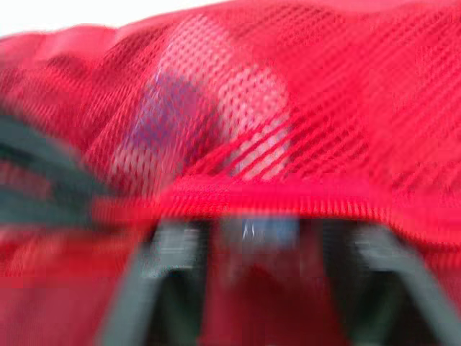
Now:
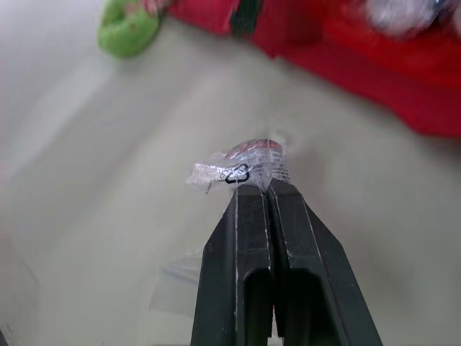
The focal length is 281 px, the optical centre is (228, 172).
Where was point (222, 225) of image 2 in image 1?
on the gripper
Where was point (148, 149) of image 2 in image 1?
out of view
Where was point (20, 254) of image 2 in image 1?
out of view
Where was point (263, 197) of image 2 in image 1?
on the gripper
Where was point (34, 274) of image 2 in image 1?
out of view
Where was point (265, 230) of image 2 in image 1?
on the gripper
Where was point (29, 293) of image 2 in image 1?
out of view
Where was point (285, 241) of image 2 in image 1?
on the gripper
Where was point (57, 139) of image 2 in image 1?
out of view
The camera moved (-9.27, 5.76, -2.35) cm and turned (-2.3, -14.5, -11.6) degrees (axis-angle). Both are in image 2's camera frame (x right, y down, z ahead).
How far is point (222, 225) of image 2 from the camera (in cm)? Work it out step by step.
Same point in image 1: it moves with the camera, so can't triangulate
Depth by eye ≈ 7.0 cm
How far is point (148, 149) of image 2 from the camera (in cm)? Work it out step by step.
Same point in image 1: out of view, so can't triangulate
Depth by eye ≈ 19.8 cm
